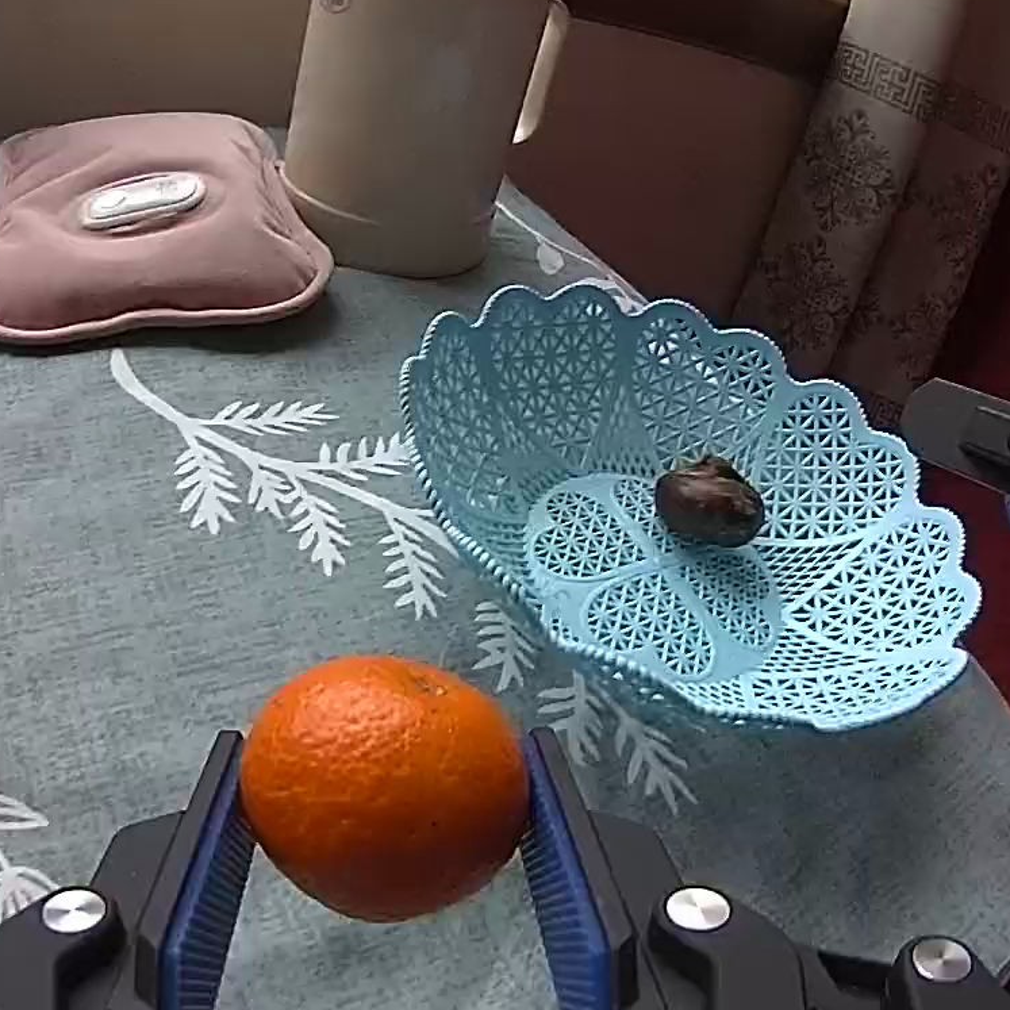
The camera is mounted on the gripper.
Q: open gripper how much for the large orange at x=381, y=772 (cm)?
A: 3.7 centimetres
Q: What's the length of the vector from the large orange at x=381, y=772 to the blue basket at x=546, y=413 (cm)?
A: 25.6 centimetres
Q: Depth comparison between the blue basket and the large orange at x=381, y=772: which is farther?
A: the blue basket
